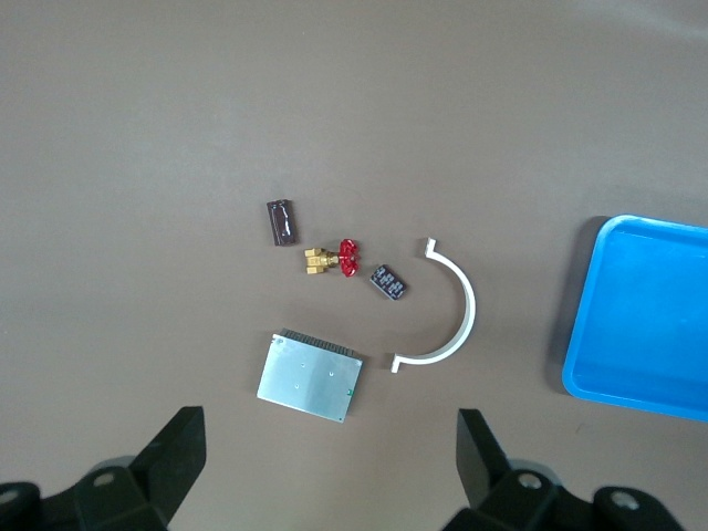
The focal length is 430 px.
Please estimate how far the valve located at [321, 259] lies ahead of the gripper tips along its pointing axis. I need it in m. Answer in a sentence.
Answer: Moving straight along its axis, the tool tip reaches the level of the valve located at [321, 259] after 0.437 m.
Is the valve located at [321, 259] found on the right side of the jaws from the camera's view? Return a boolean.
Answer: false
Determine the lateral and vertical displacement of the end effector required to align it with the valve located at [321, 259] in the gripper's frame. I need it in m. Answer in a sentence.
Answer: To line the gripper up with the valve located at [321, 259] in its own frame, it should move 0.041 m to the left and 0.039 m up.
